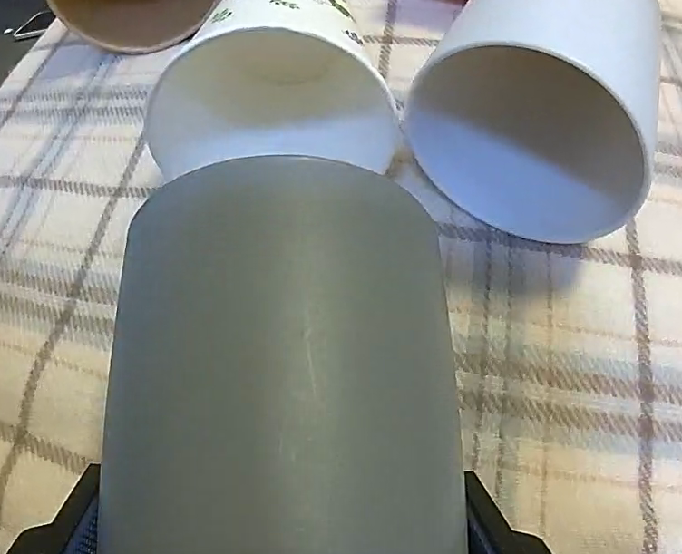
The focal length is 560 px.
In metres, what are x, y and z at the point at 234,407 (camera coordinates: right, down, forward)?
(-0.016, 0.020, 0.083)

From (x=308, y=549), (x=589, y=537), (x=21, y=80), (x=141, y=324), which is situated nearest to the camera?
(x=308, y=549)

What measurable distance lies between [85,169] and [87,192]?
1.4cm

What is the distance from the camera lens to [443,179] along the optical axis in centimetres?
17.2

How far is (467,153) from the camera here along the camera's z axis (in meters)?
0.172

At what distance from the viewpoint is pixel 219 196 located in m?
0.098

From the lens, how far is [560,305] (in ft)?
0.520

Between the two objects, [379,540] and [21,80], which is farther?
[21,80]

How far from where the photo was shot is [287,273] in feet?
0.303

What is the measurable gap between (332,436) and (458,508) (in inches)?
1.13

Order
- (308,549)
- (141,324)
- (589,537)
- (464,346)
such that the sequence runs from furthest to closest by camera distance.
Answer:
(464,346) → (589,537) → (141,324) → (308,549)

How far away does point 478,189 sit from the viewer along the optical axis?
0.174 meters

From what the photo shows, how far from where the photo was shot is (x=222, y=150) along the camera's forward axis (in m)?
0.171

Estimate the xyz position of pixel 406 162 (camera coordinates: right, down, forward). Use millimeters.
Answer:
(23, -39, 189)

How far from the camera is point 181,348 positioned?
89 millimetres

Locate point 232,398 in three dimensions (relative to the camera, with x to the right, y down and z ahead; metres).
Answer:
(-0.017, 0.019, 0.084)

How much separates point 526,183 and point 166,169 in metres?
0.113

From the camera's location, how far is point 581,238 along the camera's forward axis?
16.0 cm

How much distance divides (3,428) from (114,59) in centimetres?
19.2

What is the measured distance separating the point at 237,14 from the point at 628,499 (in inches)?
6.65

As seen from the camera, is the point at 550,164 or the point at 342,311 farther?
the point at 550,164

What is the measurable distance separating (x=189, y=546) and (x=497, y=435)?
0.092 metres

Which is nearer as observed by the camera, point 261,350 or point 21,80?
point 261,350
